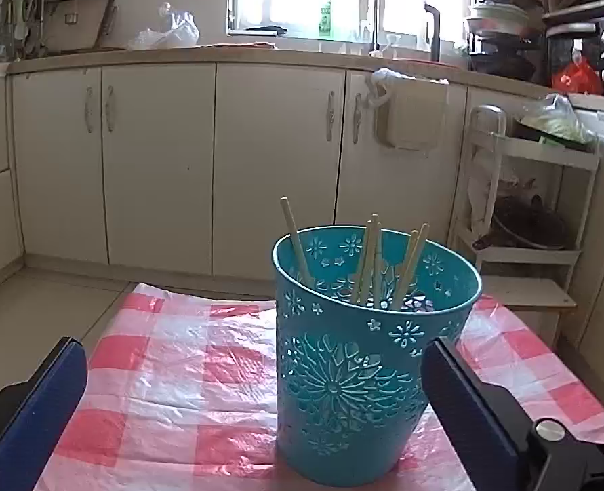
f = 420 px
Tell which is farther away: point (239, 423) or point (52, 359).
point (239, 423)

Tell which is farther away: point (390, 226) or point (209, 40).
point (209, 40)

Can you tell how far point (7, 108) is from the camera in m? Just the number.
1.11

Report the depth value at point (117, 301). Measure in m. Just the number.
1.26

